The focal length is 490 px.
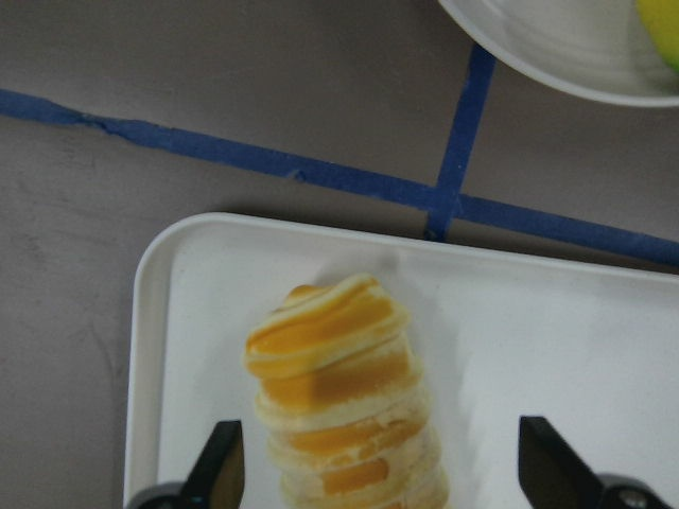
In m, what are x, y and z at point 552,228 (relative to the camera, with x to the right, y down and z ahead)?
(0.084, -0.009, 0.200)

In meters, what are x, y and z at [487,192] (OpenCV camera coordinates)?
(0.057, -0.024, 0.198)

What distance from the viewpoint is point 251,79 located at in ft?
0.625

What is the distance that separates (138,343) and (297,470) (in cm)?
8.3

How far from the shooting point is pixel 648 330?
0.206m

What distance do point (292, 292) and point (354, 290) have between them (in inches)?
0.98

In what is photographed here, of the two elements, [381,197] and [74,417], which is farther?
[74,417]

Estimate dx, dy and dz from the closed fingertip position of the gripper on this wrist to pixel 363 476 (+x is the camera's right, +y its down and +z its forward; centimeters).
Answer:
(-0.4, 2.3, 2.0)

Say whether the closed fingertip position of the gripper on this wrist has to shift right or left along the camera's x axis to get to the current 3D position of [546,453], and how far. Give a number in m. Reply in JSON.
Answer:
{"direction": "right", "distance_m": 0.041}

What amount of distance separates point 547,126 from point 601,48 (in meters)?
0.032

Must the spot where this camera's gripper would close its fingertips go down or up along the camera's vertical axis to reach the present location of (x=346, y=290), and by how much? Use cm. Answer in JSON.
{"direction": "up", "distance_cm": 4.6}

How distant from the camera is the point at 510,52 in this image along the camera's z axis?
6.52 inches

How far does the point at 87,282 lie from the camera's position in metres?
0.209

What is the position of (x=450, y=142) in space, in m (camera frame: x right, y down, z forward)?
(0.041, -0.043, 0.194)

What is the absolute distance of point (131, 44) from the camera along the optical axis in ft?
0.619

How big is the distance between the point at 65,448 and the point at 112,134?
14.7 centimetres

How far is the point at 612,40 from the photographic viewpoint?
0.179m

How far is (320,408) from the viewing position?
174 mm

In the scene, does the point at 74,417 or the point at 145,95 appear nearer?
the point at 145,95

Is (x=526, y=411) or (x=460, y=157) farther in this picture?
(x=526, y=411)

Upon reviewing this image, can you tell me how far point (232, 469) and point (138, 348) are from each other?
90 mm

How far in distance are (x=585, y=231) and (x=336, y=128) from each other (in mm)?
109

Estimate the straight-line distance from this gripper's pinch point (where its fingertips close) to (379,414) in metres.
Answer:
0.019

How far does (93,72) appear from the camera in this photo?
7.52 inches

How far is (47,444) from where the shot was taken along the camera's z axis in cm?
22.6
